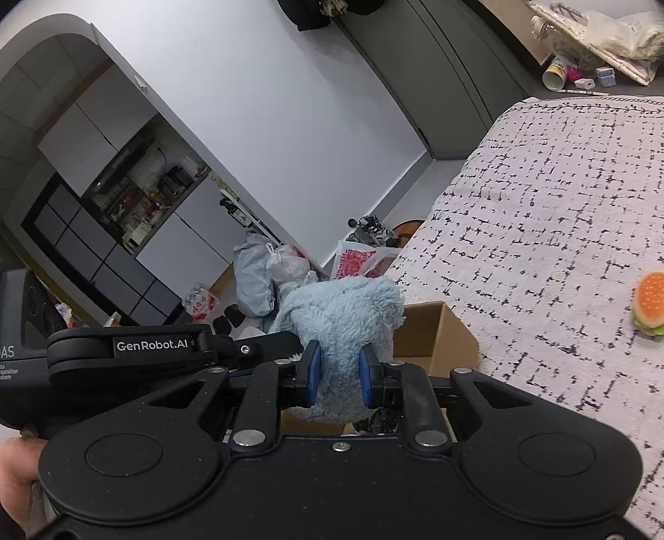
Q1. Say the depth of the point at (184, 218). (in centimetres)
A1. Around 214.5 cm.

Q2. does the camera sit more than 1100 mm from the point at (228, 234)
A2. yes

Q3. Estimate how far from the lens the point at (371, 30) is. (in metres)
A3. It's 1.110 m away.

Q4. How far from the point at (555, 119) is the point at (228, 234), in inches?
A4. That's roughly 91.5 in.

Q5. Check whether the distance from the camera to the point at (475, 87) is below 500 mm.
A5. no

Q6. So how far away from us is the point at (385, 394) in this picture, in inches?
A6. Looks like 3.7 in.

